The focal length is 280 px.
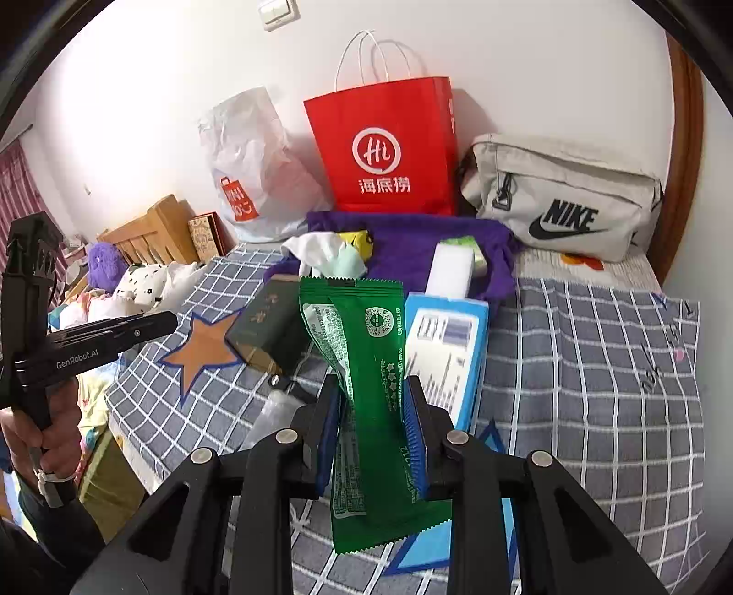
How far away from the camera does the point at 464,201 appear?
47.7cm

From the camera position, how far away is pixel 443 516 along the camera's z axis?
0.291 feet

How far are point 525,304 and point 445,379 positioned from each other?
0.183 m

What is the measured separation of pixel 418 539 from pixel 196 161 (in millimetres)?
1030

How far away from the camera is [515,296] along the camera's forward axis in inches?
13.65

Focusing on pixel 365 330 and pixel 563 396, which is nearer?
pixel 365 330

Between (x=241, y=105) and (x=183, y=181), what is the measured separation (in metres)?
0.618

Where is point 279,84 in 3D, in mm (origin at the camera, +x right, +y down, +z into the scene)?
(-207, -505, 451)

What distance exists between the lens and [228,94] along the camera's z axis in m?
0.486

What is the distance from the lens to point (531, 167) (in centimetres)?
33.3

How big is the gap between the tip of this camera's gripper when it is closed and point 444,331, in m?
0.149

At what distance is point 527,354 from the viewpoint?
281 millimetres

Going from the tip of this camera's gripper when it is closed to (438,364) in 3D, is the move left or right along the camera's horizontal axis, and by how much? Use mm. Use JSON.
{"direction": "right", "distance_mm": 56}

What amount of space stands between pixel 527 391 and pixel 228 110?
1.938ft

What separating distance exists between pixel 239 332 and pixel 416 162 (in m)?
0.362

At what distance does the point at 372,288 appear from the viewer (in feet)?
0.416

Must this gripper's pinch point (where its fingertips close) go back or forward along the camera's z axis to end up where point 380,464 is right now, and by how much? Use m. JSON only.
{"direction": "back", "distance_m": 0.032}

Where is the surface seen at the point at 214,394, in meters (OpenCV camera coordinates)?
(-0.213, 0.111, 0.326)

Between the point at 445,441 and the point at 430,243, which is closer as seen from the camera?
the point at 445,441

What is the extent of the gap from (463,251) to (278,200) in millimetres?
346

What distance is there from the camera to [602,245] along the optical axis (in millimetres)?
335

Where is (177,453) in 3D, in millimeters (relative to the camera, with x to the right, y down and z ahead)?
(-255, 185, 269)

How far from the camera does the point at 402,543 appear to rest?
0.594 ft

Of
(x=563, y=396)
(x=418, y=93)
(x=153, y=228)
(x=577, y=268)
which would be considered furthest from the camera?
(x=153, y=228)

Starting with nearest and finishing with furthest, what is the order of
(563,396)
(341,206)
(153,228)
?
(563,396) < (341,206) < (153,228)

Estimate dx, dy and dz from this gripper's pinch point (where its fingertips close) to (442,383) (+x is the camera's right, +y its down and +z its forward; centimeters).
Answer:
(5.7, 2.4, 9.7)

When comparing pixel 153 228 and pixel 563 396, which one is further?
pixel 153 228
